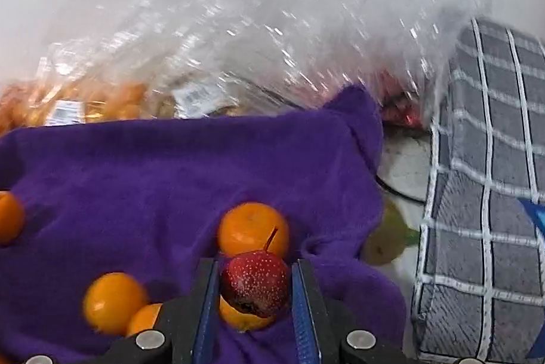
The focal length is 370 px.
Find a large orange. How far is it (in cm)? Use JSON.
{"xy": [246, 229], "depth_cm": 20.1}
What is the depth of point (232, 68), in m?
0.32
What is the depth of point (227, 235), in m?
0.21
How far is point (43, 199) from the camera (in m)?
0.28
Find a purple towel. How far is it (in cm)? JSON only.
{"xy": [136, 197], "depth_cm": 27.3}
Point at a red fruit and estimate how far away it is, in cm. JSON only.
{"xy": [255, 281], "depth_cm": 11.1}
